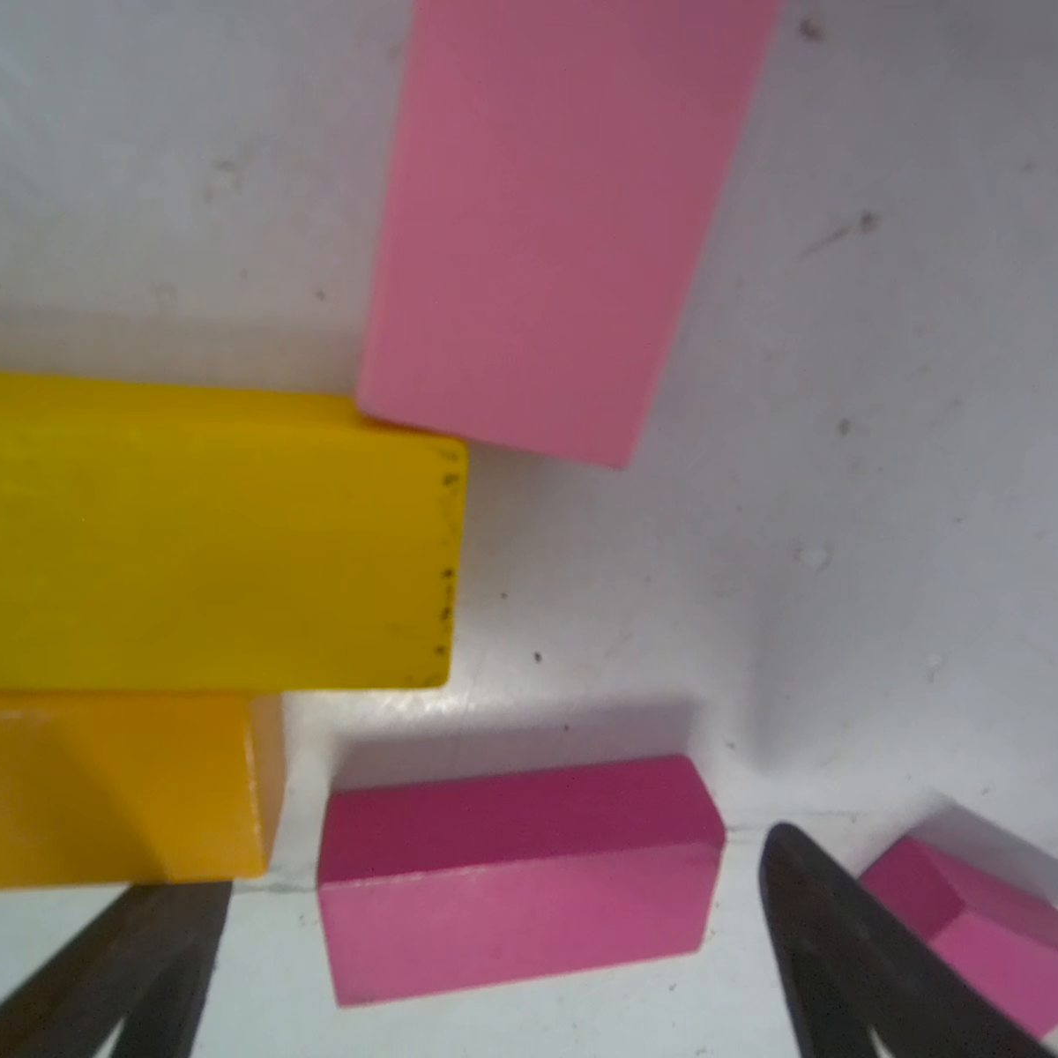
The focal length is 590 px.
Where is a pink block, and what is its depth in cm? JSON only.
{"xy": [495, 879], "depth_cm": 8.3}
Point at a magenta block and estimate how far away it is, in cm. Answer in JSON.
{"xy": [995, 931], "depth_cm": 10.9}
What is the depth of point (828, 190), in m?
0.07
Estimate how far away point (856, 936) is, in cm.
7.1
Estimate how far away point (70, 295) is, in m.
0.06
